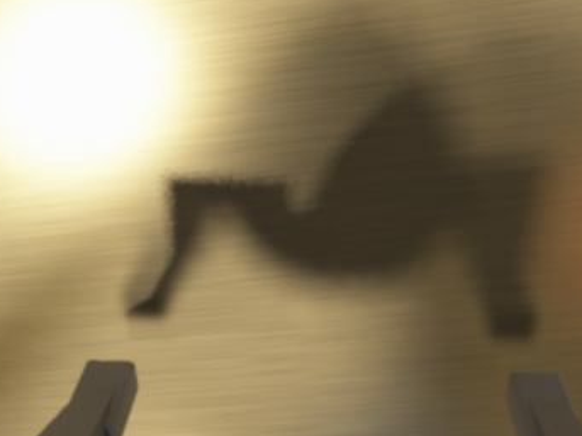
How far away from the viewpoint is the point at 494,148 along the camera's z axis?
0.12m

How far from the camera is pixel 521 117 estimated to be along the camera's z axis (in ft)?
0.39

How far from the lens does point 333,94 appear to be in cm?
12.0

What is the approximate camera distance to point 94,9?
11.7cm

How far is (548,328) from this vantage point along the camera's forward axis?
5.47 inches

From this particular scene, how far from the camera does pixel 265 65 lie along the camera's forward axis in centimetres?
11.9

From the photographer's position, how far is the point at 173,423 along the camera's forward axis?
158 mm

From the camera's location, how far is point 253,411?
15.5 cm

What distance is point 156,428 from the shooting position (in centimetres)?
16.0

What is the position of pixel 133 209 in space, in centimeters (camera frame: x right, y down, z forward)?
(-2.9, -0.2, 13.4)
